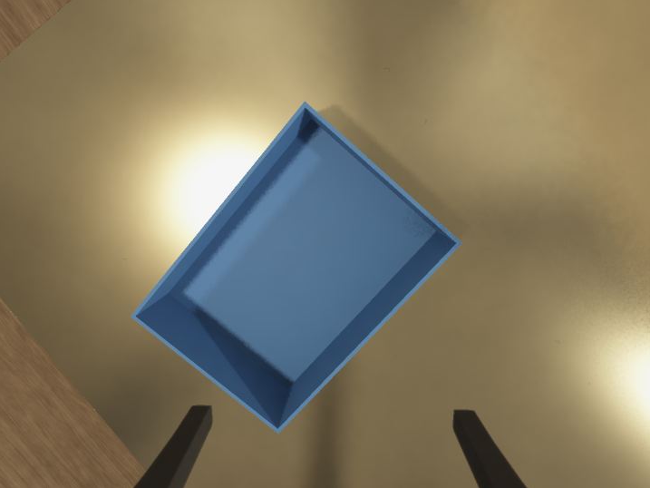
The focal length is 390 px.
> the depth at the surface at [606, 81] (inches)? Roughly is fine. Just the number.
15
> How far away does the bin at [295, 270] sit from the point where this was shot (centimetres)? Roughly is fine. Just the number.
42
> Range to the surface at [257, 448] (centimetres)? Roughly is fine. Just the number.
46
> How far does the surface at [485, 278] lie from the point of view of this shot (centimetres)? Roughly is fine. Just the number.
41
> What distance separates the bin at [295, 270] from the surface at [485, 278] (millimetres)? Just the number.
203
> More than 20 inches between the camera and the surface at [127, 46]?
No.
